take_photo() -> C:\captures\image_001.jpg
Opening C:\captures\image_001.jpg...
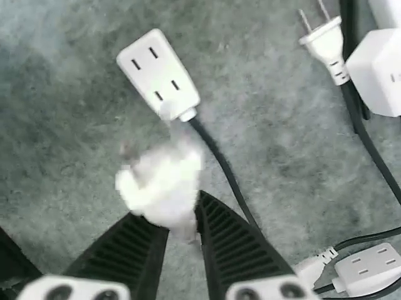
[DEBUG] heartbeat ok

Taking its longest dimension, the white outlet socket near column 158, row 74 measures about 5.6cm.
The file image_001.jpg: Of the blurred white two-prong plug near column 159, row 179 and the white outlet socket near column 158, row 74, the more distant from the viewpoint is the white outlet socket.
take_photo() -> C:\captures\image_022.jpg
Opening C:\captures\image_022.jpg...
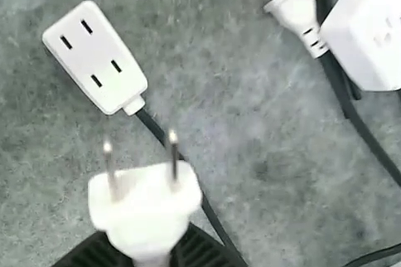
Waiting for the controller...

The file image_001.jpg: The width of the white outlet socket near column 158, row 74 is 3.0cm.
